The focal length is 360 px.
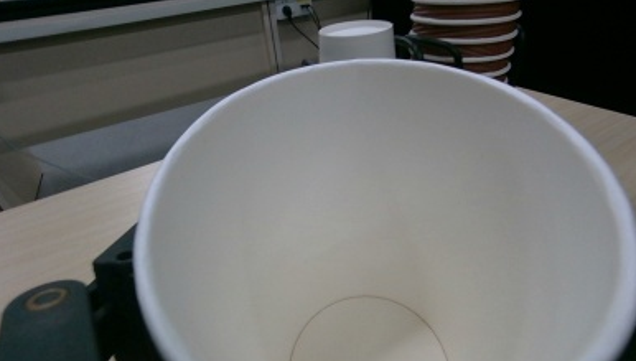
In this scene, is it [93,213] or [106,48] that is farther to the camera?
[106,48]

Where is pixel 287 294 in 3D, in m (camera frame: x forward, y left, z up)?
(0.120, 0.010, -0.038)

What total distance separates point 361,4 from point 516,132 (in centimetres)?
181.6

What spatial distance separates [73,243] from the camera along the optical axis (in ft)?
1.059

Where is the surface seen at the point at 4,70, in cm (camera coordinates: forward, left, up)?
(122.9, 105.6, 37.2)

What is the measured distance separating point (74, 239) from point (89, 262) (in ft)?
0.144

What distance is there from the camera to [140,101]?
1.471 m

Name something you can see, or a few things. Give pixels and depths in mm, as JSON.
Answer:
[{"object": "holder", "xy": [429, 46], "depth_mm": 286}, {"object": "tilted paper cup", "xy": [392, 228], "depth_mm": 121}]

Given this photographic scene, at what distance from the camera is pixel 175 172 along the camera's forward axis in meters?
0.077

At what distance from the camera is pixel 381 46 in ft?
0.804

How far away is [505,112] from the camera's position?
0.083m

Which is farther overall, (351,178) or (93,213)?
(93,213)

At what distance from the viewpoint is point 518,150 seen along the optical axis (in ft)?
0.268

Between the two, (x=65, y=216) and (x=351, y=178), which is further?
(x=65, y=216)

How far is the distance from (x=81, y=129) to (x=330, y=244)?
1.614 meters

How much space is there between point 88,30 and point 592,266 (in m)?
1.594

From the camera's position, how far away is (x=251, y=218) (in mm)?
100

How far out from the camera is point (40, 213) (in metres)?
0.369
